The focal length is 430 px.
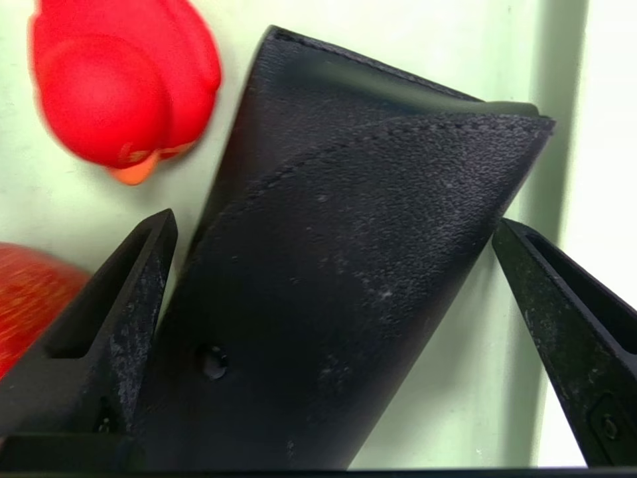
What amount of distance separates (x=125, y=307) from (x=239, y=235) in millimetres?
30

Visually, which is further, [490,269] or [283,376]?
[490,269]

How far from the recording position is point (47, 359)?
0.07 meters

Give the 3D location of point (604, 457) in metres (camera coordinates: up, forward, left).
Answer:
(-0.041, 0.081, -0.054)

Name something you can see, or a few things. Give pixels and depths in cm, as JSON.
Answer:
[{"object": "red duck", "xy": [121, 87], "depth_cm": 8.6}, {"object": "long black pouch", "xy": [332, 265], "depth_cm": 9.8}]

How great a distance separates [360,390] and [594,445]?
49 millimetres

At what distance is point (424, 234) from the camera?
9.3cm

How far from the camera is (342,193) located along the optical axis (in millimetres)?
94

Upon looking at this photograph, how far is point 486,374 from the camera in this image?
5.79 inches

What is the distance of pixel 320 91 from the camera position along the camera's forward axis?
0.329 feet

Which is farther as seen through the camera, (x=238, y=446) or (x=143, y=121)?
(x=238, y=446)

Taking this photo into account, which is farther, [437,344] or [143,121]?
[437,344]

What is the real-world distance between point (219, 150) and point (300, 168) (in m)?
0.04

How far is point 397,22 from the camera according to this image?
4.52 inches

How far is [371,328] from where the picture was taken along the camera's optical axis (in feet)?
0.33

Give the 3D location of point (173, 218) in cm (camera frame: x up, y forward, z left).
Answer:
(0.6, 12.1, 4.2)

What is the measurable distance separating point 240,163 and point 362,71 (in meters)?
0.04

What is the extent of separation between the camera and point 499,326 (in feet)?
0.46
